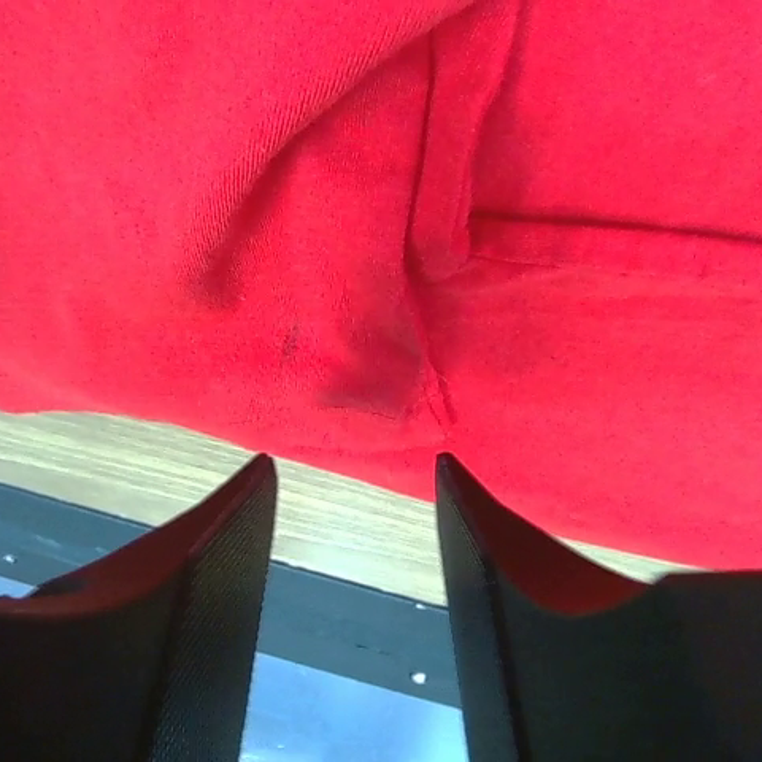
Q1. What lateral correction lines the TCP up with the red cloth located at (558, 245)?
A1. 0.042 metres to the right

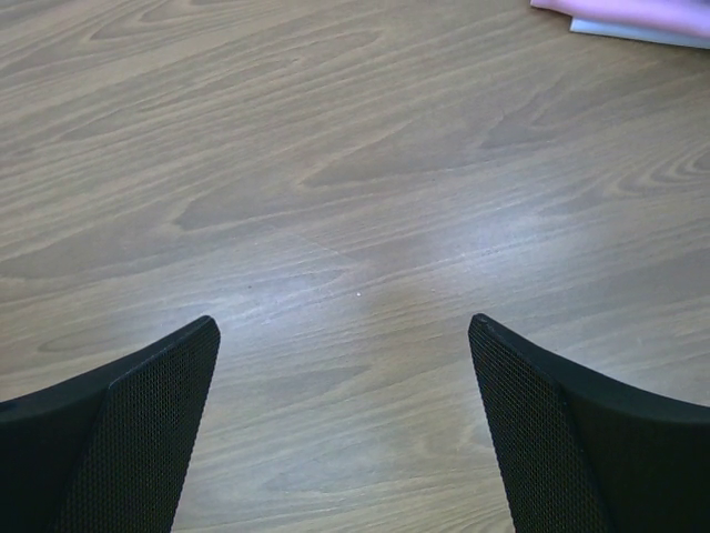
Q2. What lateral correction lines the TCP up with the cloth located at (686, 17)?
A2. 0.211 metres to the right

